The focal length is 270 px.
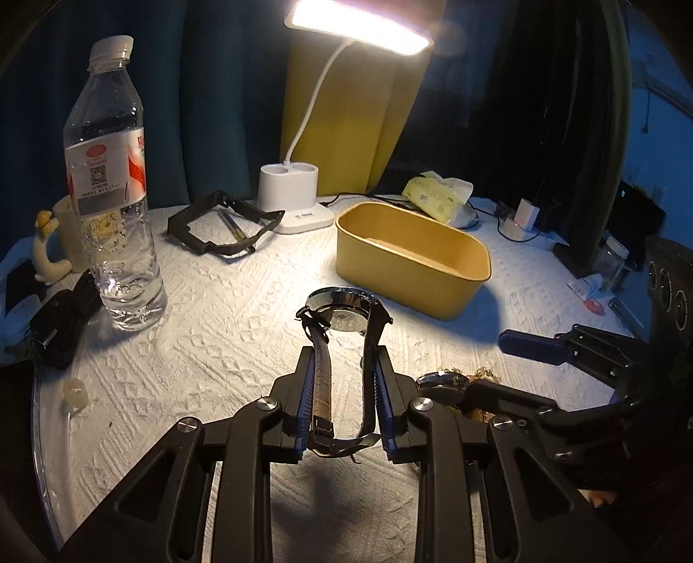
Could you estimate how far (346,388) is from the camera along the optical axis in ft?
0.586

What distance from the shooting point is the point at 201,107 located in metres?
0.283

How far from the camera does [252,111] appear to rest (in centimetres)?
33.5

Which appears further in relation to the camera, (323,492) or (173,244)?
(173,244)

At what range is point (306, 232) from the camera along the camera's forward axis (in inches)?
14.00

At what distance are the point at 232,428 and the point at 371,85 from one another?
461mm

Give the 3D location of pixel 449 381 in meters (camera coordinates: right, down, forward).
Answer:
(0.067, 0.062, 0.151)

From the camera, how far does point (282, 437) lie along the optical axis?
6.9 centimetres

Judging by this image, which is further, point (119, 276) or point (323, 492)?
point (119, 276)

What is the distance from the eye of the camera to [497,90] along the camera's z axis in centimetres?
53.1

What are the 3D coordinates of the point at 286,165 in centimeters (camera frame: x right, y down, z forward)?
(-8.4, -17.2, 36.0)

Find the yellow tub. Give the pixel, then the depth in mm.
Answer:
(412, 264), 228 mm

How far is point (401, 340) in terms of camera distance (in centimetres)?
22.5

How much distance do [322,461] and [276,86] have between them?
0.467 metres

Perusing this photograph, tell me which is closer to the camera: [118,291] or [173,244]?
[118,291]

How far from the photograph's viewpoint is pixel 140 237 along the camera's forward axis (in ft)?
0.483

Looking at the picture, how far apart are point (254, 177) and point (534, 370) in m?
0.475

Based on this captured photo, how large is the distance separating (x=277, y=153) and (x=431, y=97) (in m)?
0.371
